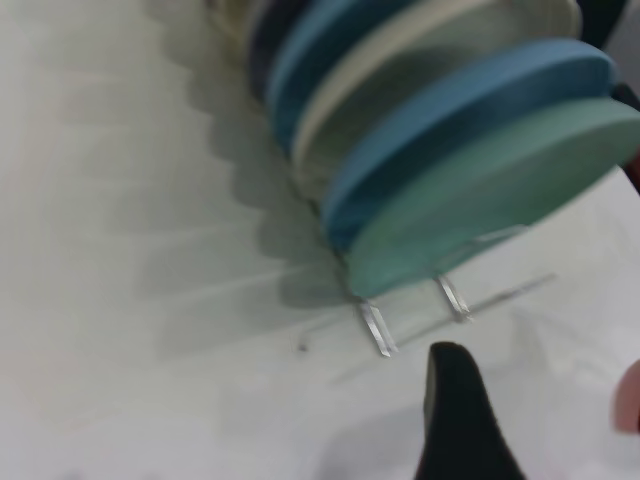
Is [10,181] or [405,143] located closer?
[405,143]

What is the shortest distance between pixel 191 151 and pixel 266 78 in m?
0.07

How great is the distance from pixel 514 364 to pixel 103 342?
0.31 m

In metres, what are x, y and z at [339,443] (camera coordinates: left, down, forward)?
(-0.008, 0.120, 0.376)

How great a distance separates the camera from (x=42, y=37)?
38.2 centimetres

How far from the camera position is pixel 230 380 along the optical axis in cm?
35.5

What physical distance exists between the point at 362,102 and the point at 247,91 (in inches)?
6.09

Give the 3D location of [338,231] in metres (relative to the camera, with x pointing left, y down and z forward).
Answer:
(-0.007, -0.009, 0.369)

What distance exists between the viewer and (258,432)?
35.1 cm

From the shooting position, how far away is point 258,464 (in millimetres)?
344

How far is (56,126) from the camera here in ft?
1.19

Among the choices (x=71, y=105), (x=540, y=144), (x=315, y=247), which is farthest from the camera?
(x=315, y=247)

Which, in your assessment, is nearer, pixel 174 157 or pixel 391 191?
pixel 391 191

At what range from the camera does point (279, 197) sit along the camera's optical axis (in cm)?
43.1

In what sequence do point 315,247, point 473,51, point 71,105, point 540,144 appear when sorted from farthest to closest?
point 315,247
point 71,105
point 473,51
point 540,144

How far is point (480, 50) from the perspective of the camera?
313mm

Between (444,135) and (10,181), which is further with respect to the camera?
(10,181)

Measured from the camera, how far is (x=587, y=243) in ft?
2.01

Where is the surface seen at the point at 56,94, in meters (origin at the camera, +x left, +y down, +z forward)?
(0.162, -0.092, 0.372)

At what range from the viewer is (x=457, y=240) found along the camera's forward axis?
369mm

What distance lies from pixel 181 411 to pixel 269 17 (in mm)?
222

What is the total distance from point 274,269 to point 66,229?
12.8 centimetres

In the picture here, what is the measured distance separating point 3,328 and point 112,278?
2.36 inches
